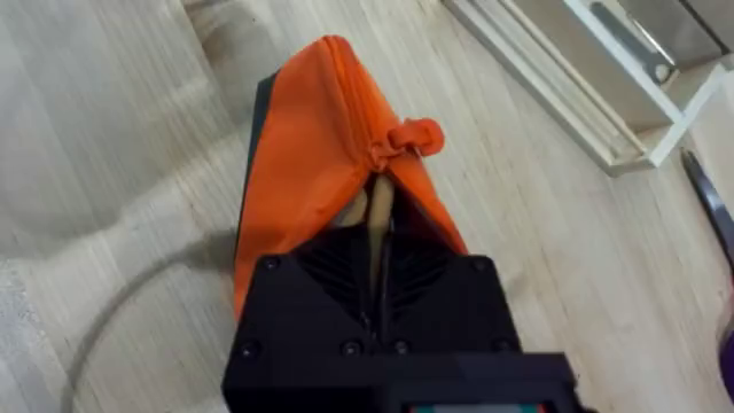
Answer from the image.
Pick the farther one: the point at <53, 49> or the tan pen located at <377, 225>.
the point at <53, 49>
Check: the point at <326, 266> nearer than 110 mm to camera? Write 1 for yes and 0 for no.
0
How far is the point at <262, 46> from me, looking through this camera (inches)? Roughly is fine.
about 10 in
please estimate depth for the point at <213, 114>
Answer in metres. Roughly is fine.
about 0.25 m
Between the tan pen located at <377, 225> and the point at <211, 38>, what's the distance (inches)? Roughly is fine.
about 7 in
